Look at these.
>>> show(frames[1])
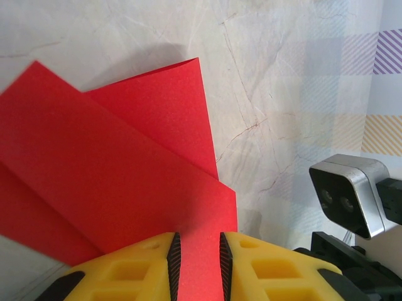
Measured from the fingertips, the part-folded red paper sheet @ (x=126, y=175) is 41 mm away.
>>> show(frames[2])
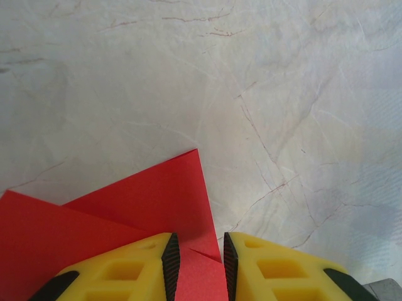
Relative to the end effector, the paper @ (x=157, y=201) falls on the left.
